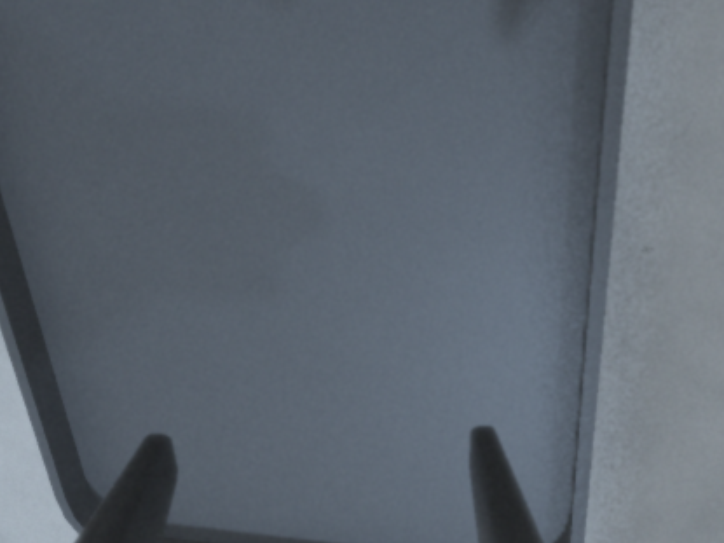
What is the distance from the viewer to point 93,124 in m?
0.189

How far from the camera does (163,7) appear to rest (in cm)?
17.3

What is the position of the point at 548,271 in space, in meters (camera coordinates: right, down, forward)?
(0.042, 0.000, 0.177)

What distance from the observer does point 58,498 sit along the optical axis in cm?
23.2

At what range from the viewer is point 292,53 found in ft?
0.559

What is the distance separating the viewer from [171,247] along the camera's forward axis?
0.650 feet

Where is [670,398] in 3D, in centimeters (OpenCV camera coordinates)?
(7.4, 3.1, 18.6)

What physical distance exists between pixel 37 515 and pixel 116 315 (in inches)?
3.69

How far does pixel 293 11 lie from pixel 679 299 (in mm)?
105

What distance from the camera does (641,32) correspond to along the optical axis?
6.10 inches

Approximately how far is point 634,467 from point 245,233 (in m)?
0.114

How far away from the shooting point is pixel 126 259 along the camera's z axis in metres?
0.203

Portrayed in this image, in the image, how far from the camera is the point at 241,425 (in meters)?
0.217
